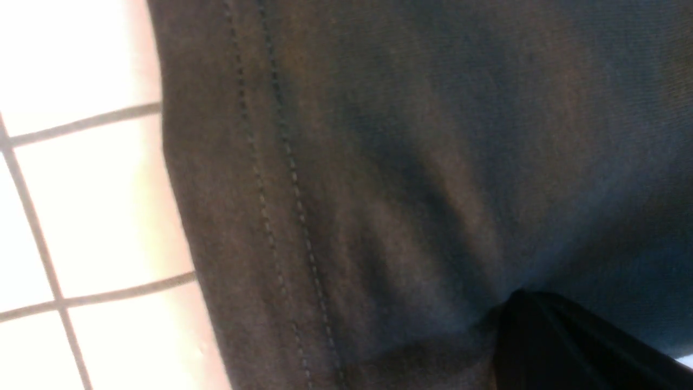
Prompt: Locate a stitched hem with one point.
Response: <282, 179>

